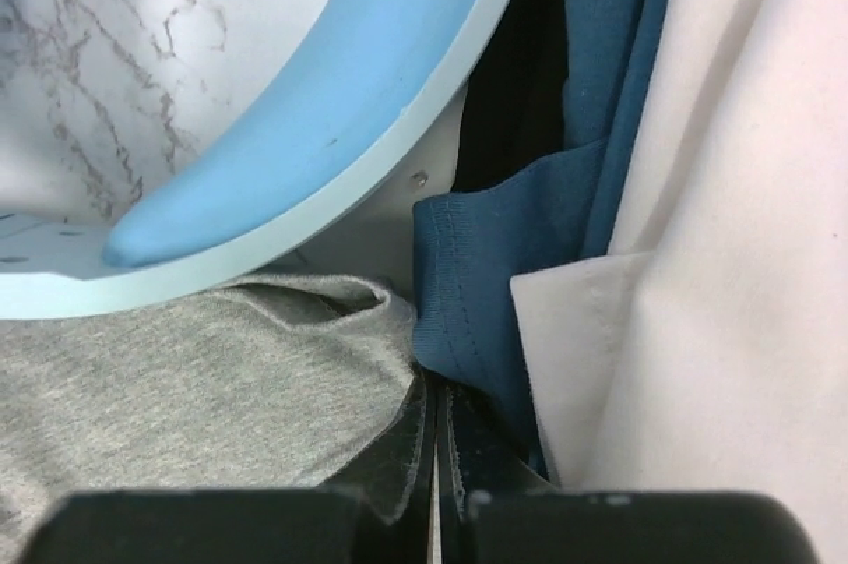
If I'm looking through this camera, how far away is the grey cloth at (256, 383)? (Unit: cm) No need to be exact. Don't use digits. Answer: sixteen centimetres
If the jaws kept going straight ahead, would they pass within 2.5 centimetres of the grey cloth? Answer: no
